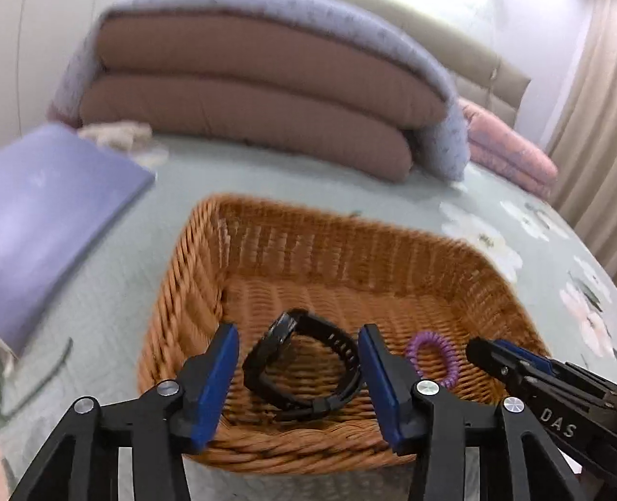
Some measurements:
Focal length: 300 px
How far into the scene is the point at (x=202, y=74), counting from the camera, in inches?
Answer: 15.3 inches
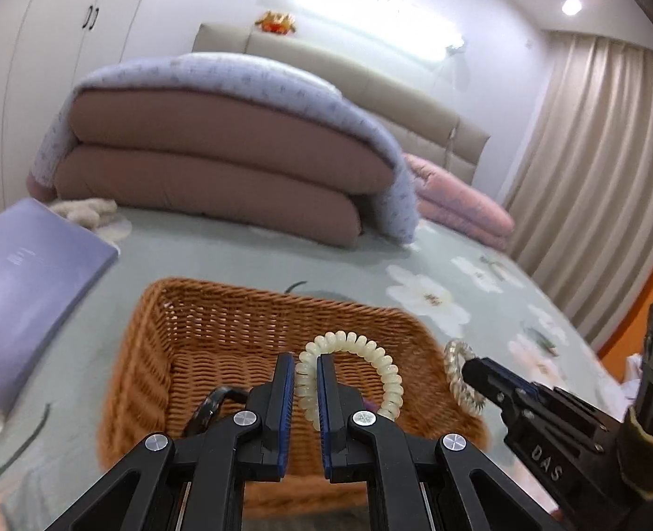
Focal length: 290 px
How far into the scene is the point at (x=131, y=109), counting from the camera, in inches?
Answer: 13.3 inches
